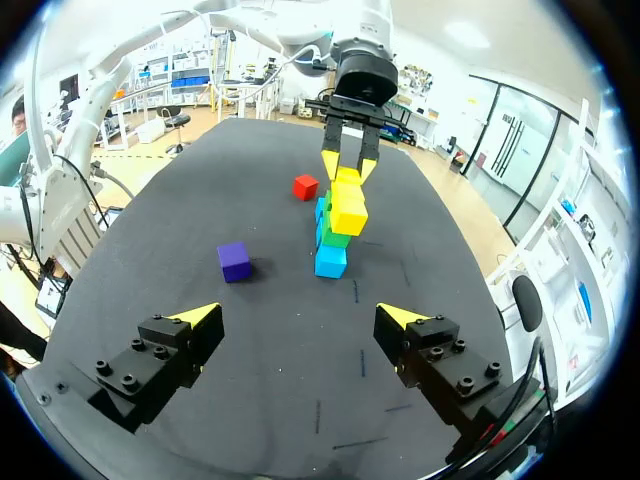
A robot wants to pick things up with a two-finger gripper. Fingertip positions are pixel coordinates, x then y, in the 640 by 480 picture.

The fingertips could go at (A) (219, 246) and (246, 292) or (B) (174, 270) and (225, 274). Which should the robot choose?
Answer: A

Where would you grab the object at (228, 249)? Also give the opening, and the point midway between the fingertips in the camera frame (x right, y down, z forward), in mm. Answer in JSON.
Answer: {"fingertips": [[212, 271], [256, 261]], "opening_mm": 53, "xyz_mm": [-82, 38, 229]}

